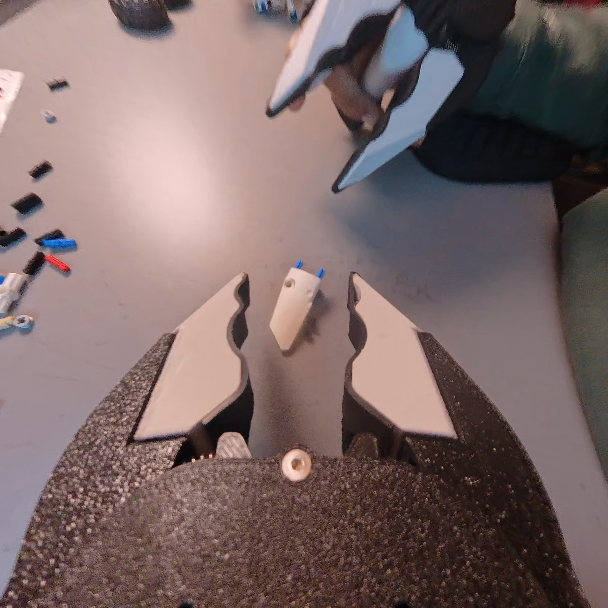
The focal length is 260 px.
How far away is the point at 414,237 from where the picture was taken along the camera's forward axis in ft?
0.730

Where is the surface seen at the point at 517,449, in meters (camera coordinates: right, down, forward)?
(0.049, 0.034, 0.059)

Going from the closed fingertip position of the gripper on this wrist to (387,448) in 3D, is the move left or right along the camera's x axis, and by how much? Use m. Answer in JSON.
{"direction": "right", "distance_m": 0.022}

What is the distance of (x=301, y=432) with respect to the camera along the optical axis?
0.498 ft

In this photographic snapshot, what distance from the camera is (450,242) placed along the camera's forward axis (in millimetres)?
226

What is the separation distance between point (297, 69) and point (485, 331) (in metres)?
0.211

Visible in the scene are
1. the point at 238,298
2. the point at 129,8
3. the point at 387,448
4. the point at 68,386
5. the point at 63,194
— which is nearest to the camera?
the point at 387,448

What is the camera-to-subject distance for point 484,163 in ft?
0.811

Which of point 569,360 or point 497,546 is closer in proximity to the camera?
point 497,546

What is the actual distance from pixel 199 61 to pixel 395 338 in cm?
35.6

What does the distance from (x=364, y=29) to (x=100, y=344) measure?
236mm

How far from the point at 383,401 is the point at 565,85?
34.8 cm

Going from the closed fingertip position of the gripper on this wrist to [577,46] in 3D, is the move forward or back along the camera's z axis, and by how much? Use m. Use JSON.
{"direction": "forward", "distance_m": 0.063}

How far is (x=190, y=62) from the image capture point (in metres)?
0.270

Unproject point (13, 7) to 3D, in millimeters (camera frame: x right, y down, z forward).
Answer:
(-301, -307, 264)

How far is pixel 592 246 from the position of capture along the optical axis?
0.212 metres

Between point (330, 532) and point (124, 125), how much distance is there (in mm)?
312

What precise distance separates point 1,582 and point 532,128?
1.684ft

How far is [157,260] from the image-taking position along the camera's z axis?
181mm

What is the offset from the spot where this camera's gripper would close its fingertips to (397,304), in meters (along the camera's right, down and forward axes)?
(0.072, 0.015, 0.042)

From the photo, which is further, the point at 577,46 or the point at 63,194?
the point at 577,46

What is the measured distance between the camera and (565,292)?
21.9cm

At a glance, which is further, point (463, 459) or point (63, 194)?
point (63, 194)

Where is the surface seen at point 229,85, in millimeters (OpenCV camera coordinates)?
(-77, -227, 265)

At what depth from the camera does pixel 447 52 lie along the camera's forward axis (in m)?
0.147

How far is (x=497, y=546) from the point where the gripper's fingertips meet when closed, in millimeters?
127

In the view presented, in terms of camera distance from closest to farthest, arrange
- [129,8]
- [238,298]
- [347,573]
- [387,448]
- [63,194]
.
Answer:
[347,573] → [387,448] → [238,298] → [63,194] → [129,8]
